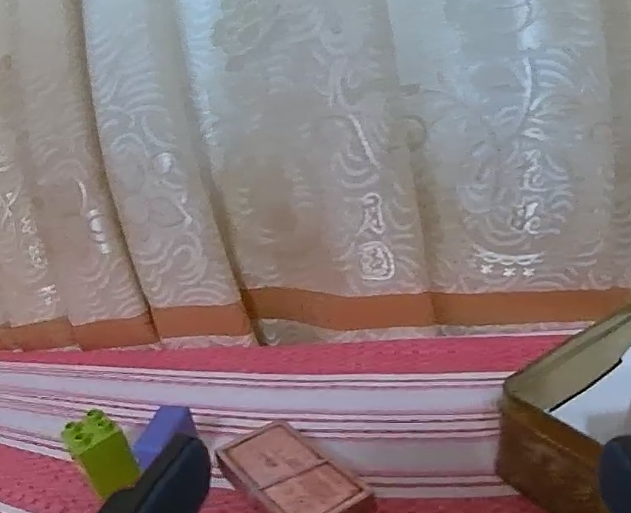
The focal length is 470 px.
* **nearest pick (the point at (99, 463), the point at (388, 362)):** the point at (99, 463)
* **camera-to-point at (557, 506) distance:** 17.3 cm
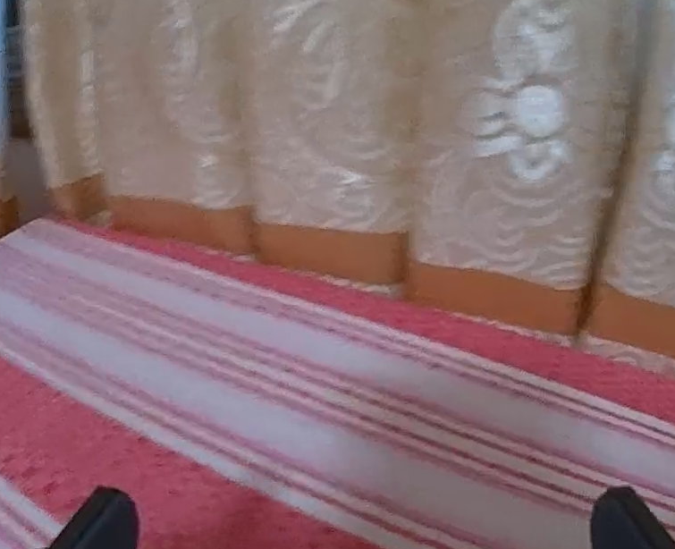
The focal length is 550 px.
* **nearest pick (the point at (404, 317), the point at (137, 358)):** the point at (137, 358)
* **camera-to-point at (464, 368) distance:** 25.1 cm
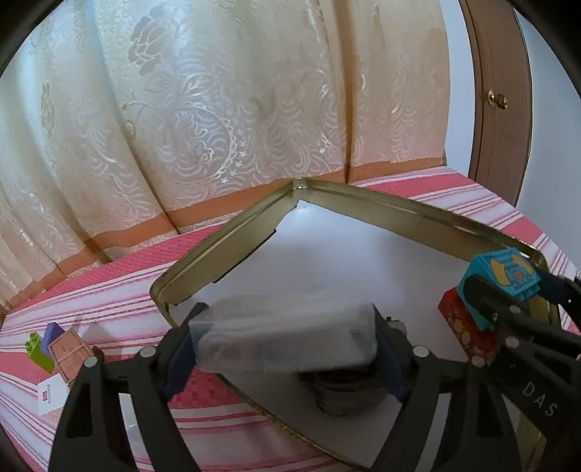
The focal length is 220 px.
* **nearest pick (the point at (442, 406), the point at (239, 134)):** the point at (442, 406)
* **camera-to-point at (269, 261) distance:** 21.5 cm
